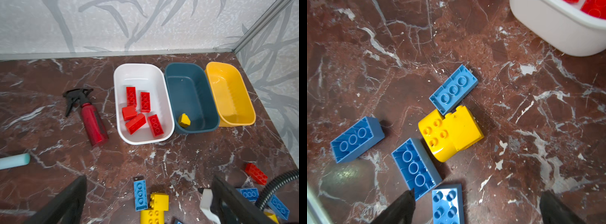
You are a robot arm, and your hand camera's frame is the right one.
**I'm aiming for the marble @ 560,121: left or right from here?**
right

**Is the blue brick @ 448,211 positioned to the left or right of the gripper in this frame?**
left

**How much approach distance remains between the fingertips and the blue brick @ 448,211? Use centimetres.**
3.2 centimetres

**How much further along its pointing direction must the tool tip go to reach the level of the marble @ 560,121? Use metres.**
0.087 metres

